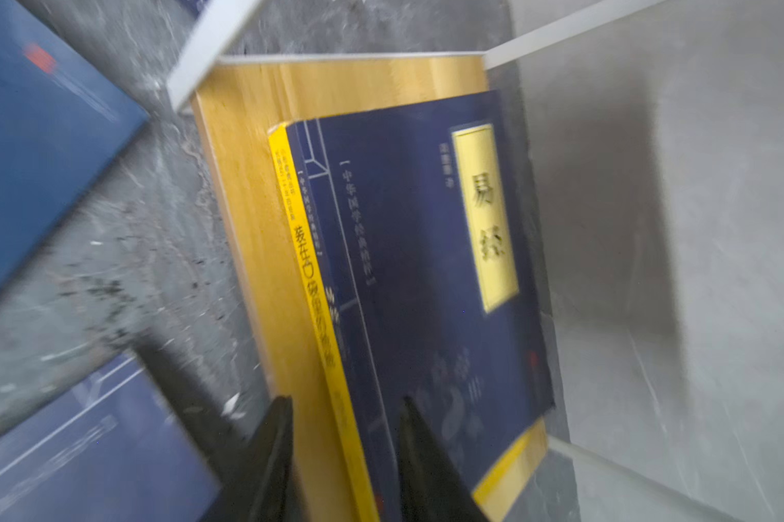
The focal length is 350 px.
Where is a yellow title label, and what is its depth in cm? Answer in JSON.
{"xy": [474, 144], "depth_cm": 18.3}
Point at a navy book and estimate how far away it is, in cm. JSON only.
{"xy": [395, 185], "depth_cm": 15.2}
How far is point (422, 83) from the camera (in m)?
0.202
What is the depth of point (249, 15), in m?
0.080
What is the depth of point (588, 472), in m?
0.398
